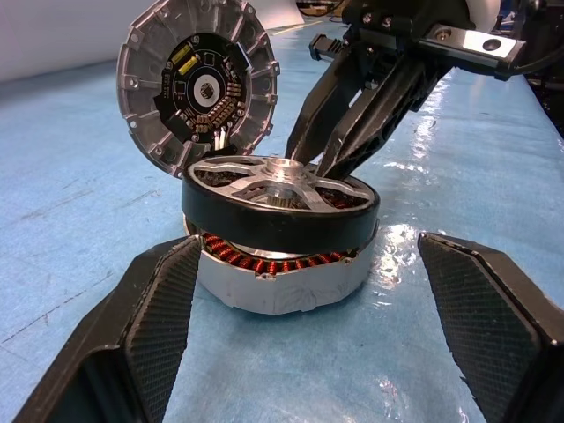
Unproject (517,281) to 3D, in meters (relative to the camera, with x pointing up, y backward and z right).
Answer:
(-0.014, -0.070, 0.048)

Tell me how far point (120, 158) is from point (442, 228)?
24.8 cm

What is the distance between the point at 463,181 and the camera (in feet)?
0.834

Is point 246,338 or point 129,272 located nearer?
point 129,272

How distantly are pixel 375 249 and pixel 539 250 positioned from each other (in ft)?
0.300

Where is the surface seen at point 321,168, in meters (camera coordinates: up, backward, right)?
(0.020, -0.157, 0.017)

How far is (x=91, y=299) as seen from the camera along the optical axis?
159 millimetres

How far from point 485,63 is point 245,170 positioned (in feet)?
0.344

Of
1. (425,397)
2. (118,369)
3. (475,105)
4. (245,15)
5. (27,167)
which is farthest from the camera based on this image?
(475,105)

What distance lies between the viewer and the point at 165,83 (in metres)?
0.150

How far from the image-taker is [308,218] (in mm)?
117

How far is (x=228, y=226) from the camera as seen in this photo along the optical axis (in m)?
0.123

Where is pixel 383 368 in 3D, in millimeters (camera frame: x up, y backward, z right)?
(-60, -132, 39)

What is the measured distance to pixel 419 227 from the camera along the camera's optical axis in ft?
0.678

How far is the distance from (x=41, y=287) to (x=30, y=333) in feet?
0.091

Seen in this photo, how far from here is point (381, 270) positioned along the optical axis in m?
0.176

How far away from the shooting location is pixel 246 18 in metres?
0.152

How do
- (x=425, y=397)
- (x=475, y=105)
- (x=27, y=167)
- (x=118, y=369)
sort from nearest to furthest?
(x=118, y=369), (x=425, y=397), (x=27, y=167), (x=475, y=105)

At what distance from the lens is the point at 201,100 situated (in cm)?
16.6

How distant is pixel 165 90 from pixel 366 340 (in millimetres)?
137

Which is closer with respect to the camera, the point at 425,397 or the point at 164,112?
the point at 425,397

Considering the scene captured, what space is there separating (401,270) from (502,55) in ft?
0.337
